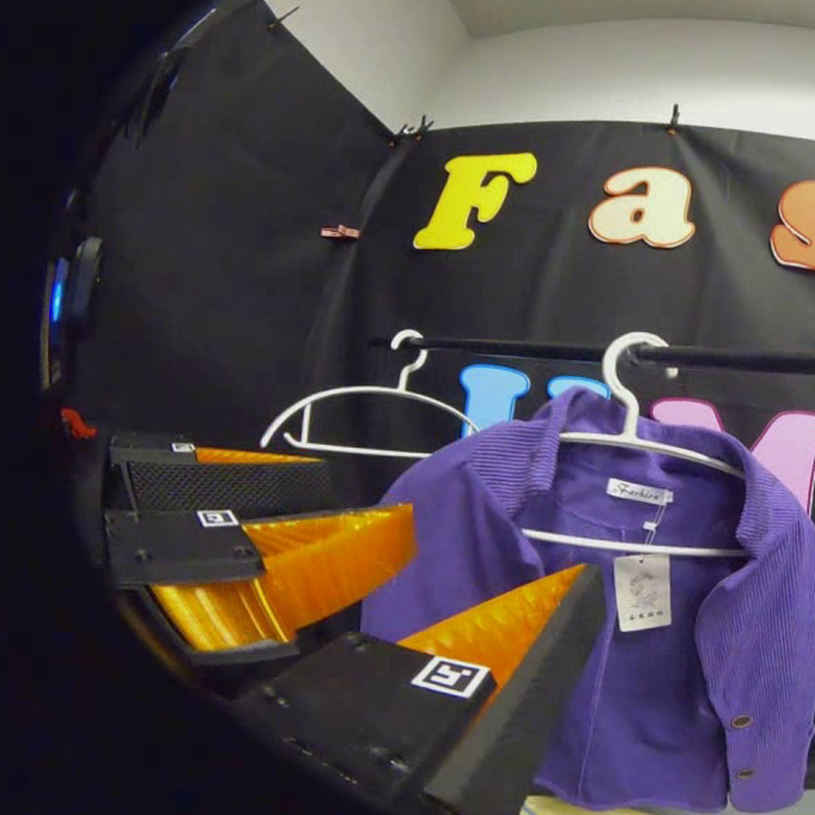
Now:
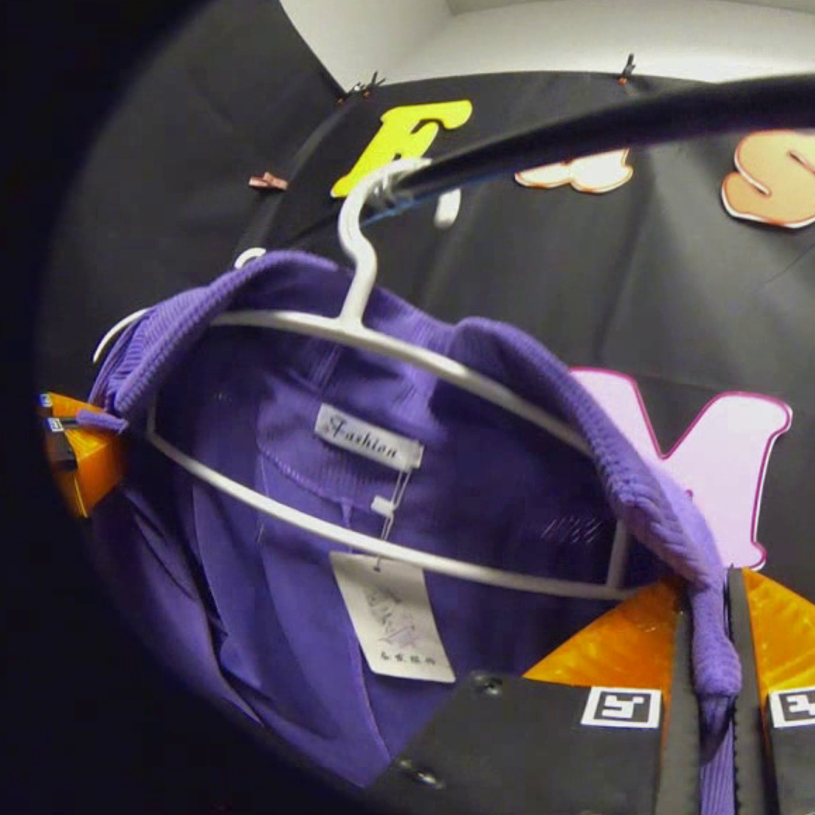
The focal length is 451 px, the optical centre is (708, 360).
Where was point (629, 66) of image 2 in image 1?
[675, 116]
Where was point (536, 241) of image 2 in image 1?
[622, 291]
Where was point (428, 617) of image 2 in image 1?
[666, 584]
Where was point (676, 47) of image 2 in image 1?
[705, 81]
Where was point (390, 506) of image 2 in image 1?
[653, 525]
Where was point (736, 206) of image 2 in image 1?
[783, 255]
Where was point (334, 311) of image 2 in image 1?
[617, 430]
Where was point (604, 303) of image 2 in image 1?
[684, 343]
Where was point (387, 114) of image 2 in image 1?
[451, 164]
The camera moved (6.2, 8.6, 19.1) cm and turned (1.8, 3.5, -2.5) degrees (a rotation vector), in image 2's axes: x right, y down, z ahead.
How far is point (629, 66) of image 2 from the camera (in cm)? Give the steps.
In image 1: (675, 116)
Lens distortion: too large to triangulate
Depth by eye ~ 83.2 cm
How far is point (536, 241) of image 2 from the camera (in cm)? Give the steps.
In image 1: (622, 291)
Lens distortion: too large to triangulate
Depth by eye ~ 68.4 cm
